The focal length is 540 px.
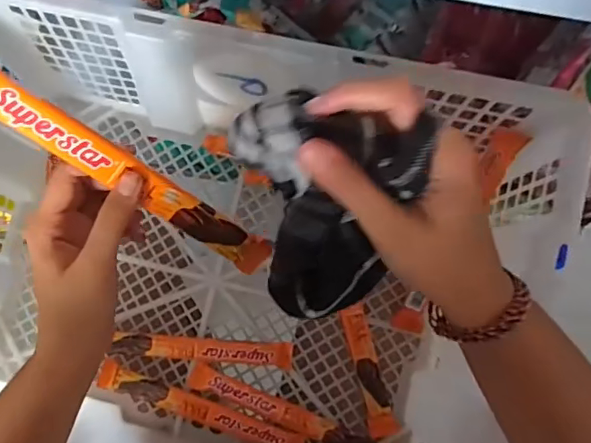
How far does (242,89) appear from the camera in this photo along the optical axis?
1.499 ft

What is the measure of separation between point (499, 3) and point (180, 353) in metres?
0.371

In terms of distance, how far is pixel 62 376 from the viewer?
0.287 metres

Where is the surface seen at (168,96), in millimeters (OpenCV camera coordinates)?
(-123, -116, 496)

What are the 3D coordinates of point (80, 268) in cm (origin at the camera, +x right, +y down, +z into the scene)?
(-11.7, 2.5, 27.4)

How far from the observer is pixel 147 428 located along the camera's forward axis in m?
0.484

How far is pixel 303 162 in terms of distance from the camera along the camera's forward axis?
257 millimetres

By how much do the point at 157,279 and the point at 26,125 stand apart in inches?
11.17

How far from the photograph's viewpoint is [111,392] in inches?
19.27

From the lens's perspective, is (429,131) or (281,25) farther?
(281,25)

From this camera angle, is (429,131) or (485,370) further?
(485,370)

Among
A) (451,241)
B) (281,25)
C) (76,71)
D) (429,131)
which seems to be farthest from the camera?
(281,25)

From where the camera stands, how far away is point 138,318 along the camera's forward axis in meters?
0.509

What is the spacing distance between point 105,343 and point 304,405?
260 mm

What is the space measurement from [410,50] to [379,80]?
1.255ft

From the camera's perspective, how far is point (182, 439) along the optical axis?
486mm

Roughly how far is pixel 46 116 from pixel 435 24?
0.454 meters

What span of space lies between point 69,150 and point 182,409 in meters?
0.306

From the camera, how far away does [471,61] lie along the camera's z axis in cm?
59.0

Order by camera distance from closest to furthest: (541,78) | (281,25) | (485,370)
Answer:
(485,370)
(541,78)
(281,25)

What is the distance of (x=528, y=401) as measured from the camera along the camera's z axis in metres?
0.315

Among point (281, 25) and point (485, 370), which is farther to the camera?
point (281, 25)

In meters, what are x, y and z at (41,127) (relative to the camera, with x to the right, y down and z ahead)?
(-0.132, -0.048, 0.261)
